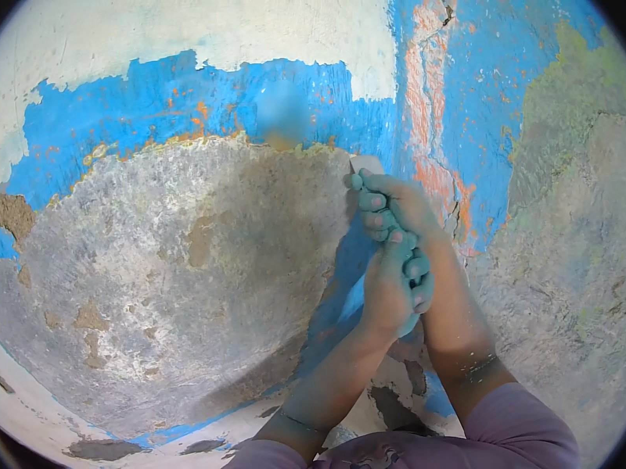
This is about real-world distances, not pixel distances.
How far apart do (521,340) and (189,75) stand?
497 mm

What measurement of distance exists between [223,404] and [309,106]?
1.512 ft

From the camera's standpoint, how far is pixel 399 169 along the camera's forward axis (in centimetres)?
33.4

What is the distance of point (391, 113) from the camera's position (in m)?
0.293

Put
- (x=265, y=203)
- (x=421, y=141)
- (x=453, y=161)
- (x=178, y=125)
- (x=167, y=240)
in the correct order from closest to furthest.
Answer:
(x=178, y=125), (x=167, y=240), (x=265, y=203), (x=453, y=161), (x=421, y=141)

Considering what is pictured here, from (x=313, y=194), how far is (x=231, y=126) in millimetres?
123

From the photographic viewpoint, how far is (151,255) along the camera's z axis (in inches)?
6.71

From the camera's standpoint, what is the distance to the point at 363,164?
0.285 meters

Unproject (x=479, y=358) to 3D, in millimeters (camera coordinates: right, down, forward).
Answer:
(222, 161, 230)

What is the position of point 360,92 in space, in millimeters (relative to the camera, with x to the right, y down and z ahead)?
(57, -169, 246)

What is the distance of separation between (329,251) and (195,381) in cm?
26.7

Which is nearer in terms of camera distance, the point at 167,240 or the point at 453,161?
the point at 167,240

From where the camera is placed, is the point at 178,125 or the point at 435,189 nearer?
the point at 178,125

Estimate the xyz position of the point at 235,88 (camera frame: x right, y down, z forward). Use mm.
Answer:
(-61, -119, 161)

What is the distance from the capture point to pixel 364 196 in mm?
256

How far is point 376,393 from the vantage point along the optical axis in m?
0.622

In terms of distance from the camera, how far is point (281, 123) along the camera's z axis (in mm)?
204

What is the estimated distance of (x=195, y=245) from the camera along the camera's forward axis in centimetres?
19.8

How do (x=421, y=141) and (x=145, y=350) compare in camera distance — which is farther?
(x=421, y=141)

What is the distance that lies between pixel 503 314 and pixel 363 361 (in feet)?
0.740

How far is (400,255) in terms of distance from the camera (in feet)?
0.737

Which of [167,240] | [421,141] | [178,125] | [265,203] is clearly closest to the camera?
[178,125]

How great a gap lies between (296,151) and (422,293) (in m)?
0.190
